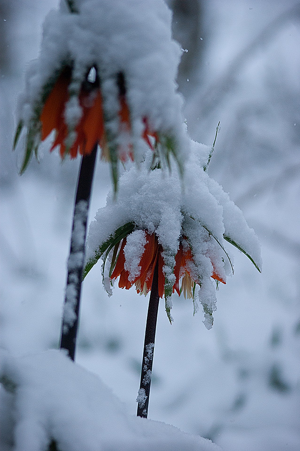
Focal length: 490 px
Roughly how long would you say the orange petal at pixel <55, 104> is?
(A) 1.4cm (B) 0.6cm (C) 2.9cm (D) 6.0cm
(D) 6.0cm
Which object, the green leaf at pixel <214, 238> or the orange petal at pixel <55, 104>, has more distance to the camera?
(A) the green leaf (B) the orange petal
(A) the green leaf
